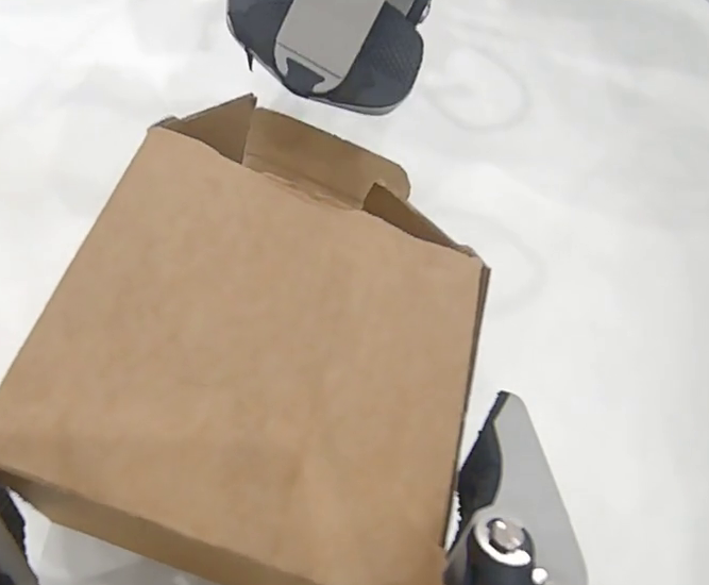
Determine whether pixel (553, 67) or pixel (544, 500) is closer to the camera. Answer in a sentence.
=> In the depth comparison of pixel (553, 67) and pixel (544, 500), the closer one is pixel (544, 500).
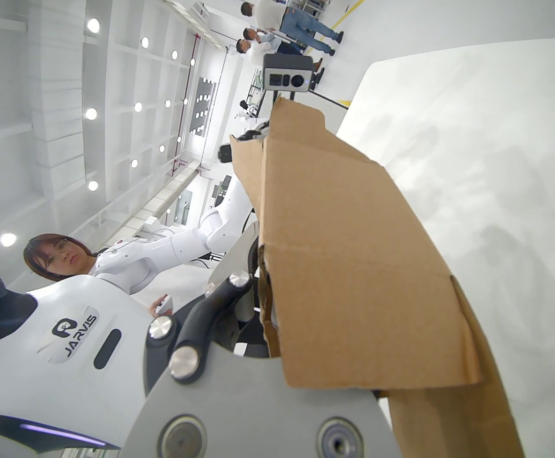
Determine whether pixel (54, 125) or pixel (174, 63) is closer to the camera. Answer in a sentence.
=> In the depth comparison of pixel (54, 125) and pixel (174, 63), the closer one is pixel (54, 125).
